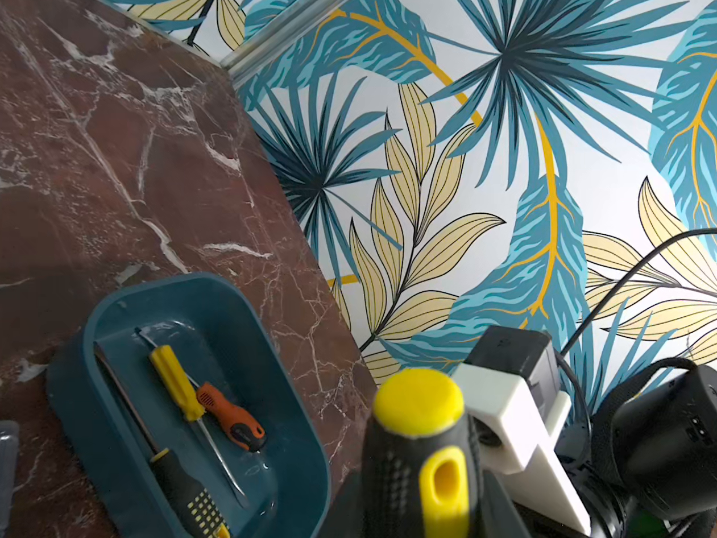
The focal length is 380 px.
Query: Depth of the surface at column 303, row 498 from the viewer, in meters?
Result: Estimated at 0.394 m.
Query: How much is the distance from the surface at column 55, row 129 to the surface at column 303, row 498, in meters?
Result: About 0.404 m.
Query: What's the camera depth reading for the surface at column 518, row 173, in meters?
Result: The camera is 0.639 m from the surface at column 518, row 173.
